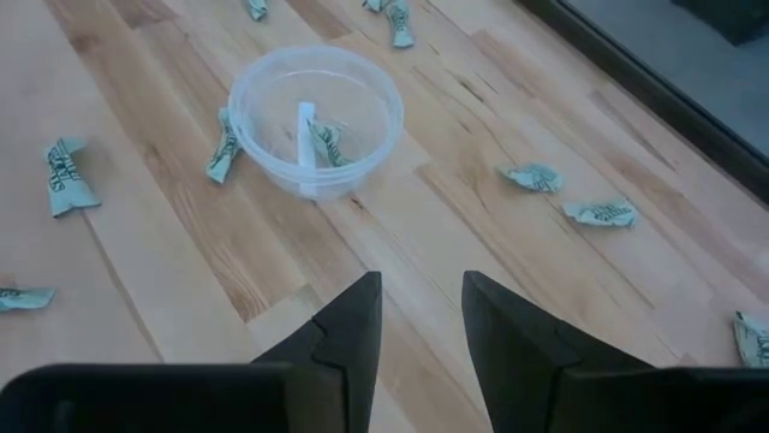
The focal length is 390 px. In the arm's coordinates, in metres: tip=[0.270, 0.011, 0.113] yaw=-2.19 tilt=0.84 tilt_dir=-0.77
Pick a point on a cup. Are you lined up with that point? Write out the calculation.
Cup: pixel (315, 118)
Going straight down, the gripper lands at: (368, 351)
Offset right in the image ≈ -0.044 m
Offset up in the image ≈ 0.170 m
Image right, in the arm's axes = (cos(yaw), sin(yaw)) = (cos(-2.19), sin(-2.19)) = (-0.580, -0.814)
Image up, in the arm's axes = (-sin(yaw), cos(yaw)) = (0.814, -0.580)
Move = offset right * image right + offset up * image up = -0.044 * (-0.580, -0.814) + 0.170 * (0.814, -0.580) = (0.164, -0.063) m
Goal = tip + move = (0.270, 0.011) + (0.164, -0.063) = (0.434, -0.052) m
Length of the move = sqrt(0.164^2 + (-0.063)^2) = 0.176 m
Lined up (within 0.02 m)? 0.176 >= 0.02, so no
